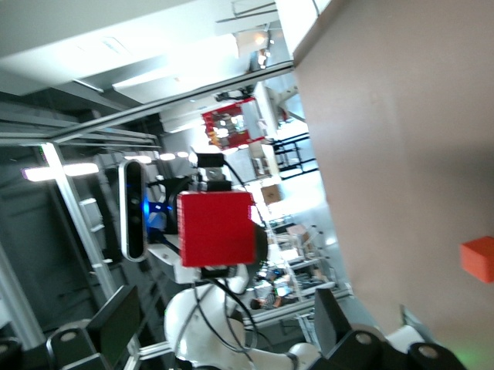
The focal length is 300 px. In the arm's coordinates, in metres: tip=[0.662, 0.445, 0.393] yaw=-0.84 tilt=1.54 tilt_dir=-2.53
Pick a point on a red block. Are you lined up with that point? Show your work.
Red block: pixel (217, 237)
Going straight down, the gripper lands: right of the image
Gap right in the image ≈ -0.026 m
Gap up in the image ≈ -0.052 m
Image right, in the arm's axes = (cos(yaw), sin(yaw)) = (cos(-0.84), sin(-0.84)) = (0.667, -0.745)
Image up, in the arm's axes = (-sin(yaw), cos(yaw)) = (0.745, 0.667)
Move = gap right × image right + gap up × image up = -0.026 × (0.667, -0.745) + (-0.052) × (0.745, 0.667) = (-0.056, -0.015) m
Goal = tip + move = (0.662, 0.445) + (-0.056, -0.015) = (0.606, 0.430) m
Length of the move = √((-0.056)² + (-0.015)²) = 0.058 m
Lined up (within 0.02 m)? 0.058 ≥ 0.02, so no
